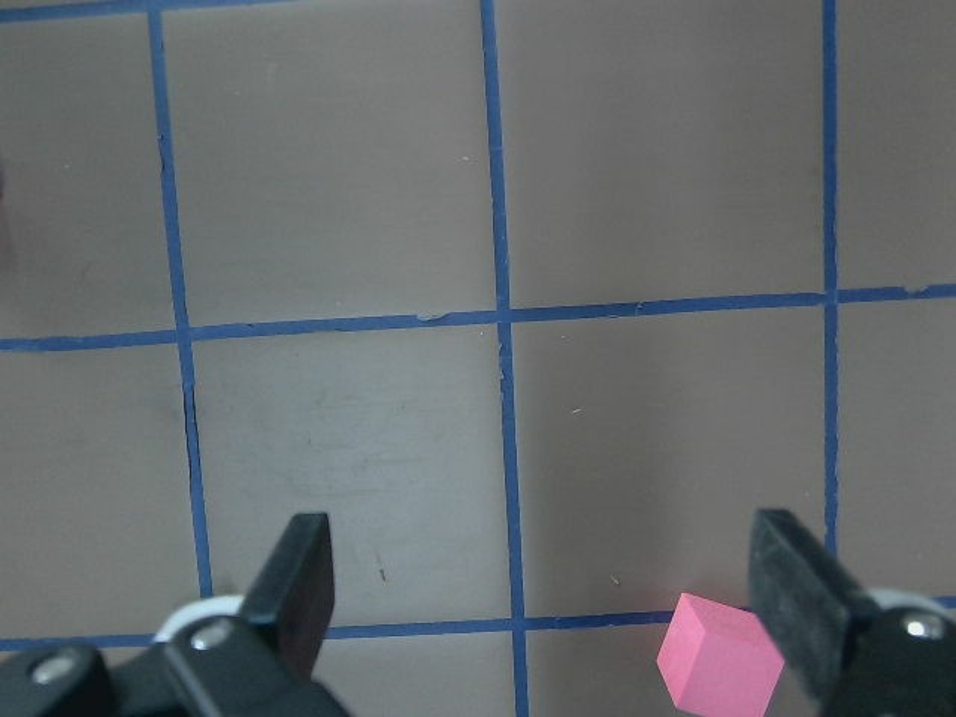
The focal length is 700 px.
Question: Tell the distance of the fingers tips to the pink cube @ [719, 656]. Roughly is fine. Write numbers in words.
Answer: fourteen inches

